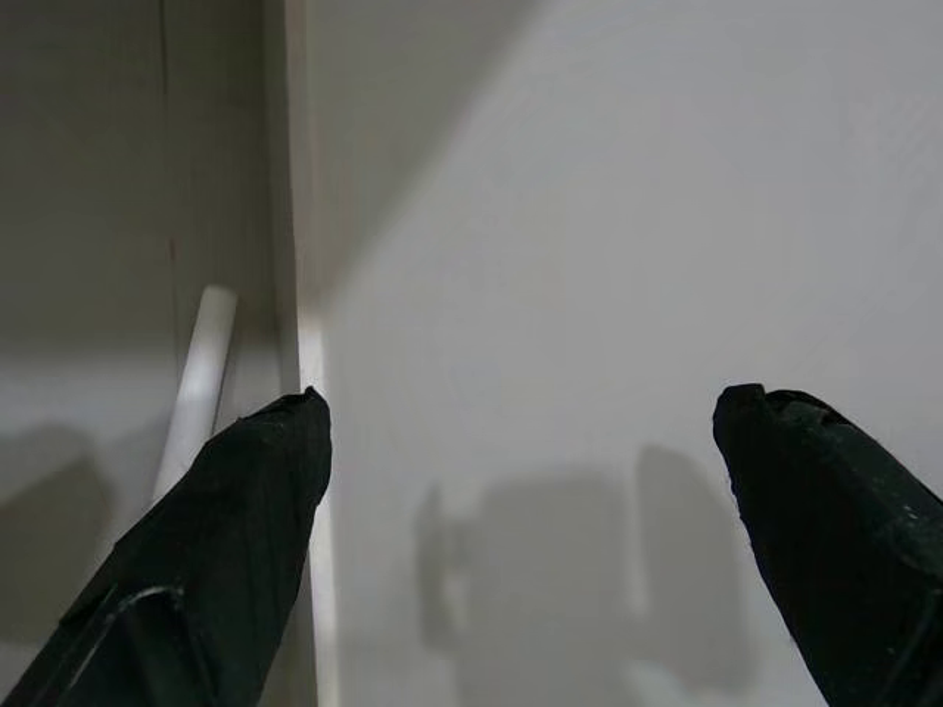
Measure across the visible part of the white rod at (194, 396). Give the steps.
Real span: about 3.4 cm
Edge pixels: (177, 392), (218, 402)
Span in the image = sqrt((218 - 177)^2 + (402 - 392)^2) = 42 px
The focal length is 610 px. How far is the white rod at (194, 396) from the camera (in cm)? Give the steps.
Depth = focal length * real span / span in the image = 610 * 3.4 / 42 = 49.4 cm
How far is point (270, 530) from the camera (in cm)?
7.7
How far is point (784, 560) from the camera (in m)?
0.082
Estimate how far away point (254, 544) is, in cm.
7.3
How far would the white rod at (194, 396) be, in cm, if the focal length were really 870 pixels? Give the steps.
Depth = focal length * real span / span in the image = 870 * 3.4 / 42 = 70.4 cm
